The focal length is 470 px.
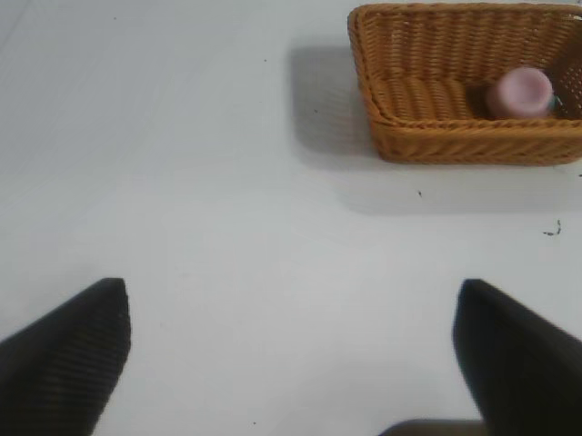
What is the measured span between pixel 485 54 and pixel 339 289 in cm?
30.1

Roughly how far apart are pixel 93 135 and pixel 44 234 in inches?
4.22

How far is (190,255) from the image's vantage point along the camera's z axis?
14.58 inches

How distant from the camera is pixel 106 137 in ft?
1.422

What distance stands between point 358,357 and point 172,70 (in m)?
0.343

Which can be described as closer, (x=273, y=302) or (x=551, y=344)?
(x=551, y=344)

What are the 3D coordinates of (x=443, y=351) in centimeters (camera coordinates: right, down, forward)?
(10.6, 10.5, 34.1)

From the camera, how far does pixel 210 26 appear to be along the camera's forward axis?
54.0 cm

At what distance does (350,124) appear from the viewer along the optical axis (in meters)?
0.465

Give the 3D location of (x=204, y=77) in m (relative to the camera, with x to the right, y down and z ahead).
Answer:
(-0.097, -0.134, 0.491)

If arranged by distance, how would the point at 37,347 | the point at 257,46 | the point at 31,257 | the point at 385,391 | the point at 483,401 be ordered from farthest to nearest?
1. the point at 257,46
2. the point at 31,257
3. the point at 385,391
4. the point at 483,401
5. the point at 37,347

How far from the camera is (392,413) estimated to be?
1.024 ft

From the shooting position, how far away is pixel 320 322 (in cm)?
34.6

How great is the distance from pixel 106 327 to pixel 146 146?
345 millimetres

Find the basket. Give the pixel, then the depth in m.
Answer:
(455, 146), 0.402 m

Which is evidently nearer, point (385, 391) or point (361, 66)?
point (385, 391)

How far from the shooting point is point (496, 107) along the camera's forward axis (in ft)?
1.511

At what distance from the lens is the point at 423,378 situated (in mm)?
328
